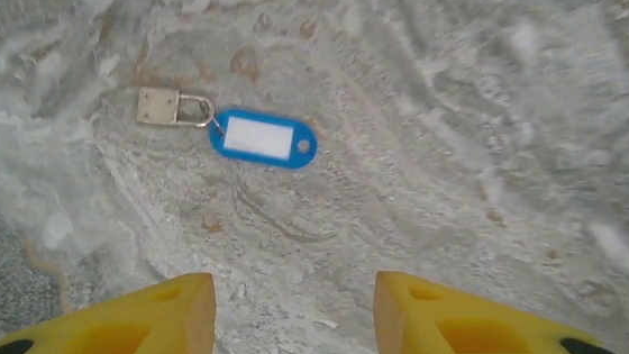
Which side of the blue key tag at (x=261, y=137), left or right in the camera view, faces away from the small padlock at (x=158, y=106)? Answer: right
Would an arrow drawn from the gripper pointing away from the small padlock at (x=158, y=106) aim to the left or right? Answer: right
